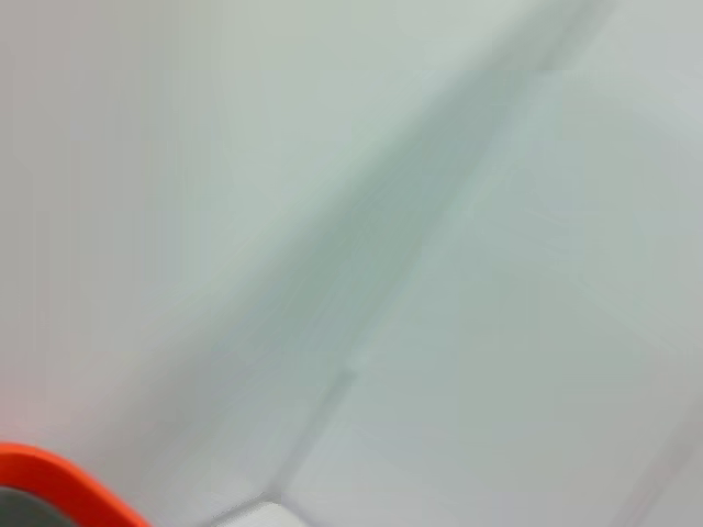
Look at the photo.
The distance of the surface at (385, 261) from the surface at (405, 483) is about 29.7 centimetres.
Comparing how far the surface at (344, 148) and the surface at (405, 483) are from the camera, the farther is the surface at (405, 483).
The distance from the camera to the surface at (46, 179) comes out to 32.9 centimetres.
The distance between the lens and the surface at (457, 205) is 85.7 centimetres.
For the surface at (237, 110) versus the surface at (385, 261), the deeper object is the surface at (385, 261).
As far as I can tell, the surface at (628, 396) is 79.6 centimetres from the camera.
